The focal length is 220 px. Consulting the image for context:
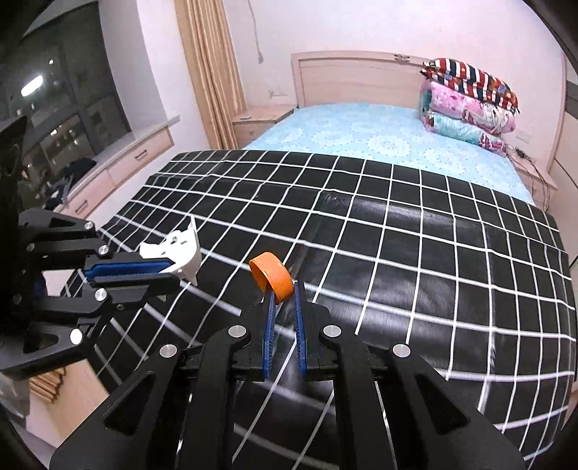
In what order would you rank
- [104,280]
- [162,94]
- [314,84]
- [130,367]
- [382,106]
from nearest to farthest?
[104,280] → [130,367] → [162,94] → [382,106] → [314,84]

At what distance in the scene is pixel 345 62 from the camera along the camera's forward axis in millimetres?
1303

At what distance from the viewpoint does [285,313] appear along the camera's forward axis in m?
0.202

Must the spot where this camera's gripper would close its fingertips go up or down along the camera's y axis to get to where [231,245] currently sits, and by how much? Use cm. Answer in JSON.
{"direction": "up", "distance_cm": 2.5}

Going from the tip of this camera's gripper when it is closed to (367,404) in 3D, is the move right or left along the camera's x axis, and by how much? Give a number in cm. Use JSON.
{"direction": "right", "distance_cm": 2.1}

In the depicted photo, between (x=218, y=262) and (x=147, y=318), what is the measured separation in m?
0.117

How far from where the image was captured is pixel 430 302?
0.179 metres

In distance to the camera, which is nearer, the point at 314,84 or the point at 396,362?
the point at 396,362

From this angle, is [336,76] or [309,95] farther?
[309,95]

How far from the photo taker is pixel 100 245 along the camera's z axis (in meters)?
0.102

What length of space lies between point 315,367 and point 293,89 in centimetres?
213.1

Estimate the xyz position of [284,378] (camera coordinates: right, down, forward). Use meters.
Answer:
(-0.003, 0.121, 0.161)

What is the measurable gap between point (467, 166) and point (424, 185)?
860 mm

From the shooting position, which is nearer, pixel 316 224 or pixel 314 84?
pixel 316 224

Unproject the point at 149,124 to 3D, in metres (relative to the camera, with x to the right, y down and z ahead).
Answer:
(-1.172, -0.943, 1.432)

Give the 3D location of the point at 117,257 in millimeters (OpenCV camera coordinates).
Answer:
(-102, 12, 103)

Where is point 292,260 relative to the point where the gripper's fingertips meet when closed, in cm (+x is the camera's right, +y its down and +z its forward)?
(0.3, -1.0, 11.4)

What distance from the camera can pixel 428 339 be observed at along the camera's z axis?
156 millimetres

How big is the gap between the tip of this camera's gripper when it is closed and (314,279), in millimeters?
97

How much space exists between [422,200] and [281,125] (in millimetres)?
1300

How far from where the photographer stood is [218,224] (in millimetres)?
306

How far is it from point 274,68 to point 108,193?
5.606ft

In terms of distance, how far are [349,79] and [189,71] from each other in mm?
1282

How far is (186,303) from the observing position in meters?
0.226

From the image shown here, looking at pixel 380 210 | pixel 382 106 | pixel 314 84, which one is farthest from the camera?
pixel 314 84

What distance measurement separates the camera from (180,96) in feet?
4.332

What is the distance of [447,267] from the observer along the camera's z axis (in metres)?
0.197
